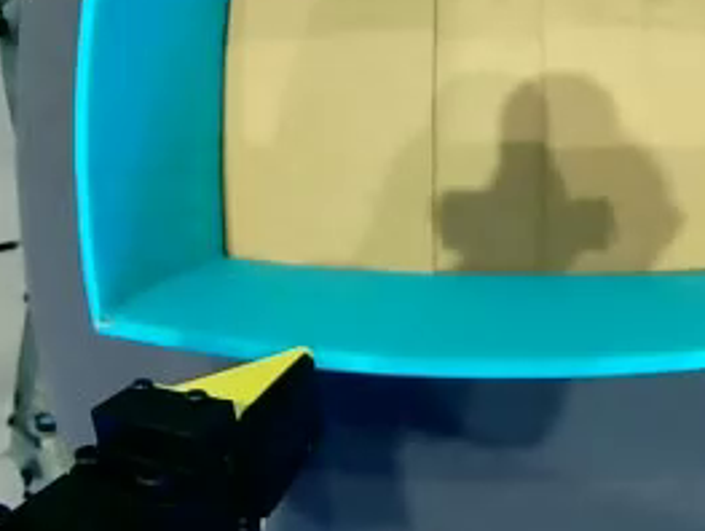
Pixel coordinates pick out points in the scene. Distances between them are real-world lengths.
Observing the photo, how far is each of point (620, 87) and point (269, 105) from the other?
0.223 m

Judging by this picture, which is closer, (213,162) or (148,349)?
(213,162)

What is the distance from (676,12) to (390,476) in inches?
14.56

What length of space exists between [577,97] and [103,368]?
0.432 metres

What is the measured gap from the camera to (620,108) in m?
0.296

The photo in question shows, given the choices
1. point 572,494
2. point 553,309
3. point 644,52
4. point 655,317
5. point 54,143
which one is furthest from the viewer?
point 54,143

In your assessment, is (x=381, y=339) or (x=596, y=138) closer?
(x=381, y=339)

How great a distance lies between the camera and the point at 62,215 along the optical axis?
0.440 m

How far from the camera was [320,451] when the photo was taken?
408mm

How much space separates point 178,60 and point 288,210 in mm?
119

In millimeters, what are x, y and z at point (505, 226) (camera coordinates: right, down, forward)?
(91, -23, 331)

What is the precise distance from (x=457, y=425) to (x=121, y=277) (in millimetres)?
230

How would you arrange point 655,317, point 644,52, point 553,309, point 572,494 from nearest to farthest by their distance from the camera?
point 655,317 → point 553,309 → point 644,52 → point 572,494

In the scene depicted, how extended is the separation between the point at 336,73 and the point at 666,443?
13.03 inches

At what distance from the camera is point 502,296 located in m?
0.293

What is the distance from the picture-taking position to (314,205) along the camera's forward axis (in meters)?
0.365

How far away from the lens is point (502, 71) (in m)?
0.312

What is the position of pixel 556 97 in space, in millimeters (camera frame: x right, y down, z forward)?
(118, -98, 306)

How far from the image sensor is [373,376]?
38.2 cm

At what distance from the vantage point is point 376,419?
15.31 inches

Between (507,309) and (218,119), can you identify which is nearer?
(507,309)

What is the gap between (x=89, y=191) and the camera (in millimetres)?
255

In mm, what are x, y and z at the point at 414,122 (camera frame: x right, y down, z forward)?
(36, -86, 335)
